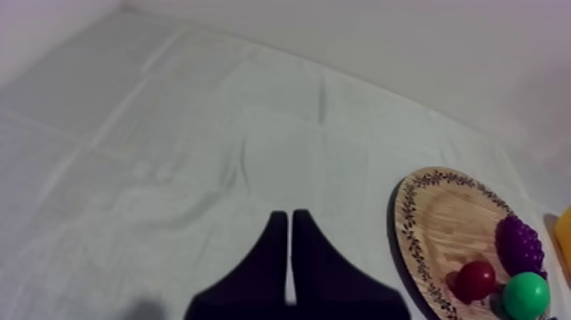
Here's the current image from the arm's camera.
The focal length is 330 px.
Question: Who's closer to the camera, point (500, 55) or point (36, 254)?
Answer: point (36, 254)

Question: Who's closer to the camera, point (398, 114) or point (375, 210)?
Answer: point (375, 210)

Question: At what distance from the camera does point (403, 167) appear?
Answer: approximately 19.0 inches

Question: How far is point (353, 174) from me, looking through this camera?
Answer: approximately 17.2 inches

Question: I want to know how far point (102, 87) is from the camera.
Answer: approximately 16.6 inches

Question: What is the Euclidean distance between point (500, 55) and point (375, 210)?
Answer: approximately 18.7 inches

